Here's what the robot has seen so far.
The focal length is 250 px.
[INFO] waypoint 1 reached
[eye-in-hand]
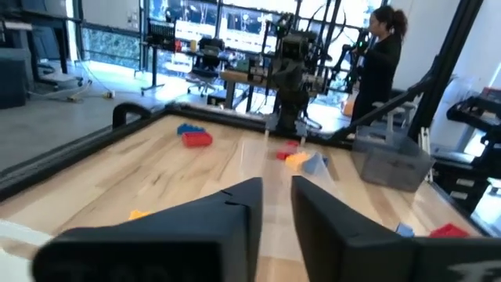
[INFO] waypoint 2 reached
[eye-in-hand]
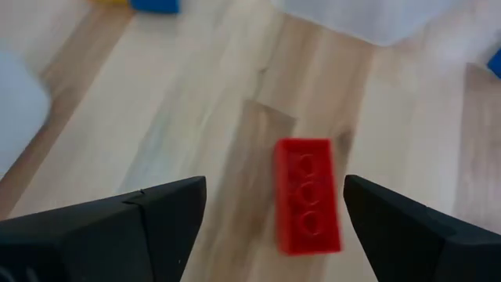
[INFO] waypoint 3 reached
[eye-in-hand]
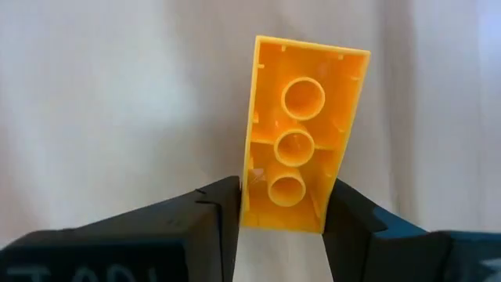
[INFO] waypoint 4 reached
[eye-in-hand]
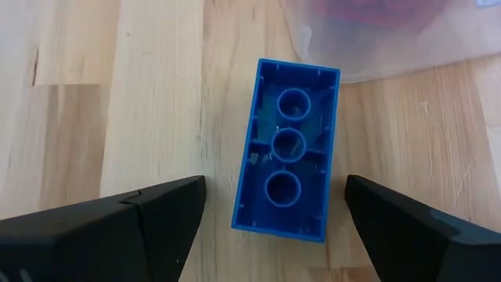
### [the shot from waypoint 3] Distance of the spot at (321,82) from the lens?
Close to 8.1 cm.

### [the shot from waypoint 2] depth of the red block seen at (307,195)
It's 14.9 cm away.

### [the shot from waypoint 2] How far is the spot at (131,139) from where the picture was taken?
Maybe 15.6 cm.

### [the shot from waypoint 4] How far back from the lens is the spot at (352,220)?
It's roughly 10.6 cm from the lens.

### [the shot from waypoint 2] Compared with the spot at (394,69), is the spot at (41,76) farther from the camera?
No.

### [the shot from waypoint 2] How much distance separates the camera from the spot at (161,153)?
I'd say 15.7 cm.

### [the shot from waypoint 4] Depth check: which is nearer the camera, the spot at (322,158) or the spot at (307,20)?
The closer one is the spot at (322,158).

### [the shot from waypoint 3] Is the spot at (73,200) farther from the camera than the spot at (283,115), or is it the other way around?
The spot at (73,200) is further.

